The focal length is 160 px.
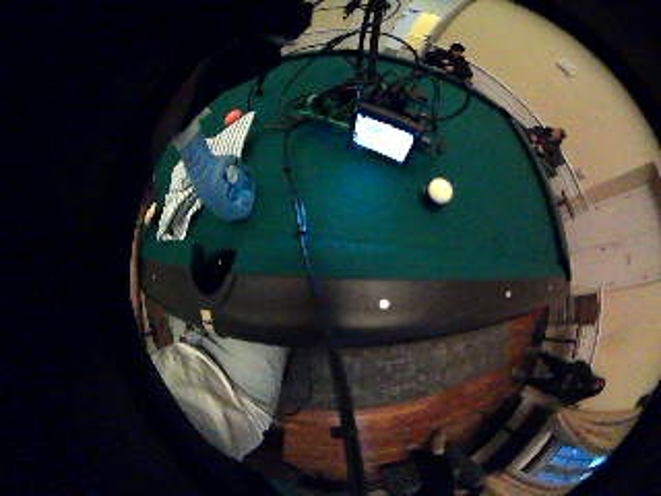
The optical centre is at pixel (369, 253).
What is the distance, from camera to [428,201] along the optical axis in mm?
294

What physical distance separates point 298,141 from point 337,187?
170mm

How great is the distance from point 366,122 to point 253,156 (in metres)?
0.270

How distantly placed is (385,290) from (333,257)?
103 millimetres

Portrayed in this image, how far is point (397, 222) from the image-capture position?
279mm

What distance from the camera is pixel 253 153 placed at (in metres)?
0.266

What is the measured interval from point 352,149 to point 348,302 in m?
0.310

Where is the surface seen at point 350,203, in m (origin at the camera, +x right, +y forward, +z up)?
(-0.036, 0.275, 0.091)

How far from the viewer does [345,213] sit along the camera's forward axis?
27.1 cm

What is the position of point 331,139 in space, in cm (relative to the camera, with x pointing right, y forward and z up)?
(-8.8, 30.0, 26.2)

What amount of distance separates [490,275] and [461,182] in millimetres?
224

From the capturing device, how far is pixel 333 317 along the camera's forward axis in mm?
243

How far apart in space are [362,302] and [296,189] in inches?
9.46

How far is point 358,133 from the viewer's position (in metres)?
0.245

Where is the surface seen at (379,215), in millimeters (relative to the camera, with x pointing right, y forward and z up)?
(16, 277, 68)

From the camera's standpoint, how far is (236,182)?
181mm

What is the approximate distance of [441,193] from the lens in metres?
0.256

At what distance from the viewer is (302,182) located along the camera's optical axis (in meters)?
0.269
